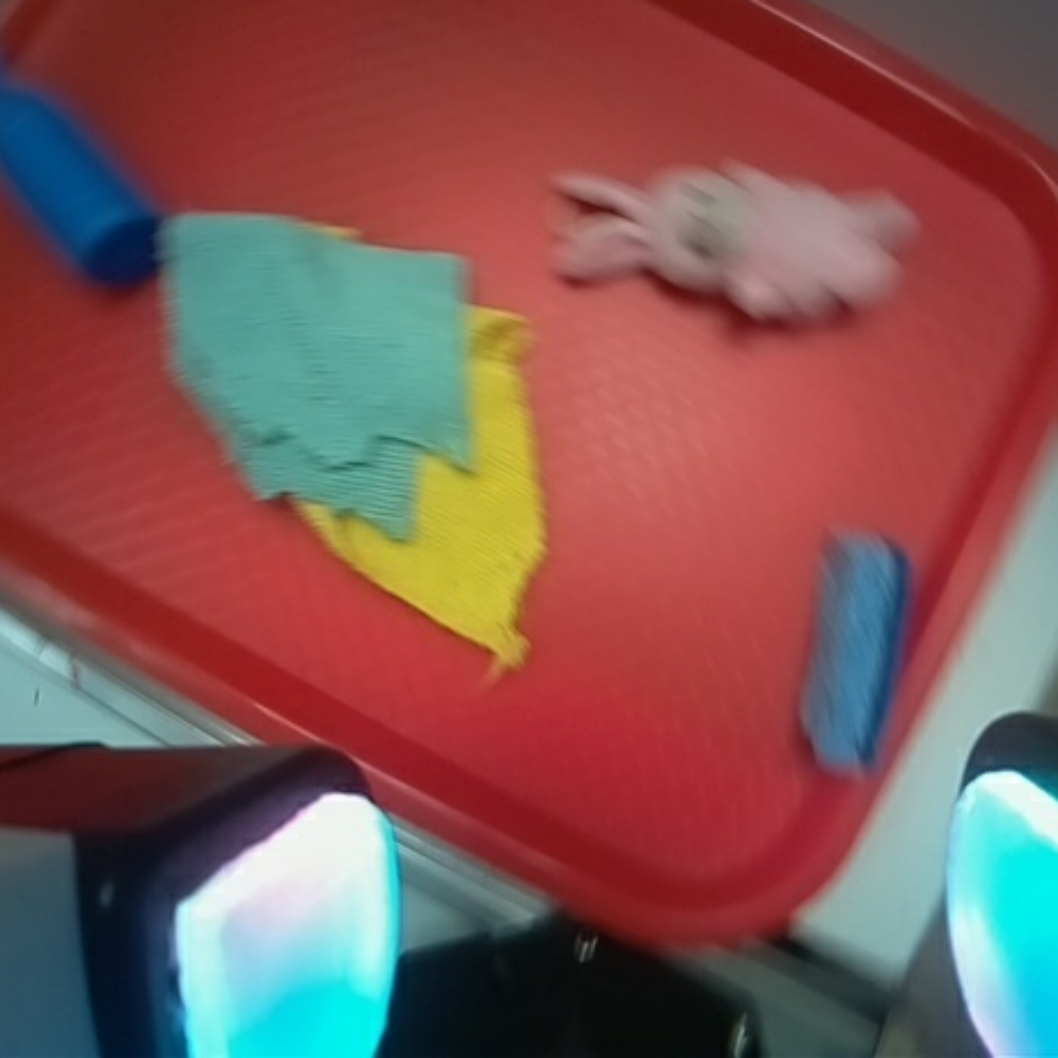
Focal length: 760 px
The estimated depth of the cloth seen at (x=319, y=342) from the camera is 27.5 cm.
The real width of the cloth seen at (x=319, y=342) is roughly 10.8 cm.
